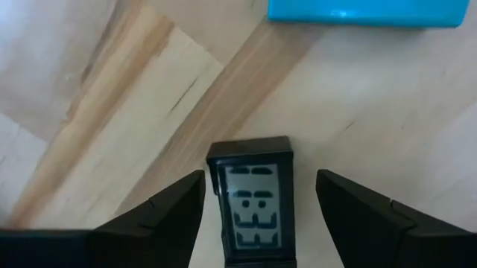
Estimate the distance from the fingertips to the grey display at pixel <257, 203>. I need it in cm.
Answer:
1.8 cm
